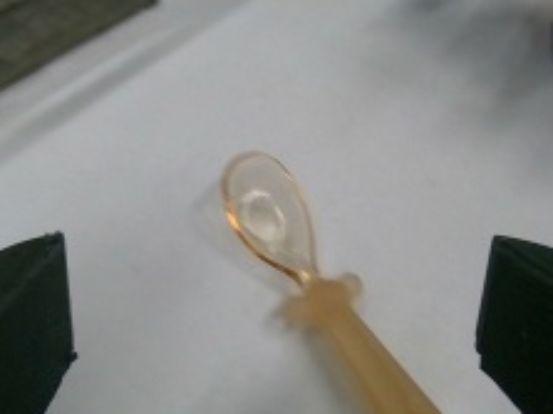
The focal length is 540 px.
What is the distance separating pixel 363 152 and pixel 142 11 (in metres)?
0.128

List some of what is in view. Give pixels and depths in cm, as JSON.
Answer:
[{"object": "spoon", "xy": [348, 330], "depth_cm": 15.7}]

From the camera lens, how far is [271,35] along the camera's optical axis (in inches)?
10.57

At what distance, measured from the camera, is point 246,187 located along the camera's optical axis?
20.0cm

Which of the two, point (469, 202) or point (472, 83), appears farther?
point (472, 83)

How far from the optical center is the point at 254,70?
247 mm

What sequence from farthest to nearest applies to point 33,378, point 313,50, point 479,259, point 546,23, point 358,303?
point 546,23
point 313,50
point 479,259
point 358,303
point 33,378

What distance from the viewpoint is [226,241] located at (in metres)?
0.182

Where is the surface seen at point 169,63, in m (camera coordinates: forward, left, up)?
(0.238, 0.048, 0.064)

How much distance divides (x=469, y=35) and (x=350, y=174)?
0.466 feet

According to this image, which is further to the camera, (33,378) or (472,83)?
(472,83)

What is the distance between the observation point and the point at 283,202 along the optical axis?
0.653 ft

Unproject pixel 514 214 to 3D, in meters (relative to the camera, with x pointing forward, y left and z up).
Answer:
(0.219, -0.093, -0.003)

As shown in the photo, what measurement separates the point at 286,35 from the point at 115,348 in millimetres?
181

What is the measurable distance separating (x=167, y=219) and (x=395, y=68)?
0.148m

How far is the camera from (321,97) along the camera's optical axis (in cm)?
24.4

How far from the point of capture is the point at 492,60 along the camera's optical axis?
0.293m

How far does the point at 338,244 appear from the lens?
191mm
